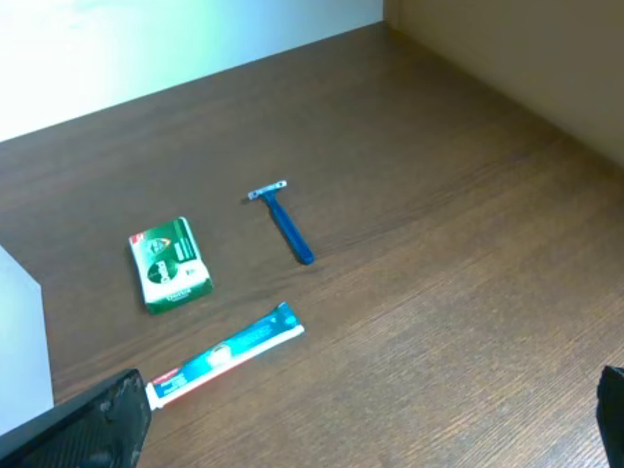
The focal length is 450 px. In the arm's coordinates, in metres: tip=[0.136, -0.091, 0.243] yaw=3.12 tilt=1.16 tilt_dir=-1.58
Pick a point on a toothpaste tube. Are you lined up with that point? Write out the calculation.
Toothpaste tube: at (223, 355)
Going straight down, the gripper lands: below the picture
Offset right in the picture ≈ -0.117 m
Offset up in the picture ≈ 0.127 m
Picture right, in the arm's axes = (cos(yaw), sin(yaw)) = (cos(3.12), sin(3.12)) = (-1.000, 0.022)
Picture up, in the arm's axes = (-sin(yaw), cos(yaw)) = (-0.022, -1.000)
Move = offset right × picture right + offset up × picture up = -0.117 × (-1.000, 0.022) + 0.127 × (-0.022, -1.000) = (0.114, -0.130) m
Goal = tip + move = (0.136, -0.091) + (0.114, -0.130) = (0.250, -0.221) m
Distance to move = √(0.114² + (-0.130)²) = 0.173 m
Lined up (within 0.02 m)? 0.173 ≥ 0.02, so no
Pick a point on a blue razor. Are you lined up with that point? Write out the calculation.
Blue razor: at (285, 222)
Going straight down, the gripper lands: below the picture
Offset right in the picture ≈ -0.087 m
Offset up in the picture ≈ 0.283 m
Picture right, in the arm's axes = (cos(yaw), sin(yaw)) = (cos(3.12), sin(3.12)) = (-1.000, 0.022)
Picture up, in the arm's axes = (-sin(yaw), cos(yaw)) = (-0.022, -1.000)
Move = offset right × picture right + offset up × picture up = -0.087 × (-1.000, 0.022) + 0.283 × (-0.022, -1.000) = (0.081, -0.285) m
Goal = tip + move = (0.136, -0.091) + (0.081, -0.285) = (0.217, -0.376) m
Distance to move = √(0.081² + (-0.285)²) = 0.296 m
Lined up (within 0.02 m)? 0.296 ≥ 0.02, so no
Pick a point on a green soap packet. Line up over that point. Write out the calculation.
Green soap packet: at (171, 264)
Going straight down, the gripper lands: below the picture
Offset right in the picture ≈ -0.181 m
Offset up in the picture ≈ 0.210 m
Picture right, in the arm's axes = (cos(yaw), sin(yaw)) = (cos(3.12), sin(3.12)) = (-1.000, 0.022)
Picture up, in the arm's axes = (-sin(yaw), cos(yaw)) = (-0.022, -1.000)
Move = offset right × picture right + offset up × picture up = -0.181 × (-1.000, 0.022) + 0.210 × (-0.022, -1.000) = (0.176, -0.214) m
Goal = tip + move = (0.136, -0.091) + (0.176, -0.214) = (0.312, -0.305) m
Distance to move = √(0.176² + (-0.214)²) = 0.277 m
Lined up before the move (within 0.02 m)? 0.277 ≥ 0.02, so no
